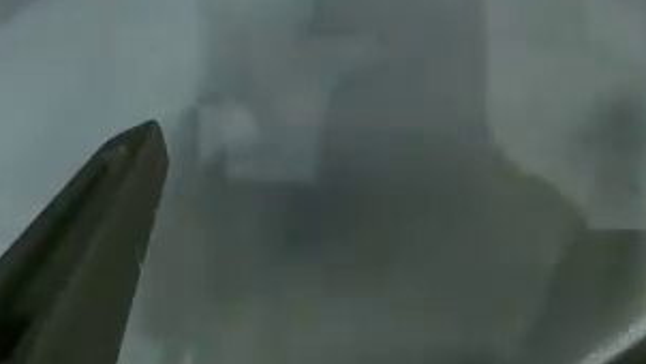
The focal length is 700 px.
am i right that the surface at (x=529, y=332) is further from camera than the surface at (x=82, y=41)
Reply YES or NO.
NO
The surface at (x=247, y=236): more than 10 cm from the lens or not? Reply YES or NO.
YES
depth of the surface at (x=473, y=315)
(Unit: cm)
14.1 cm
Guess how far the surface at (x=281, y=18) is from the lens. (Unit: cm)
16.0 cm
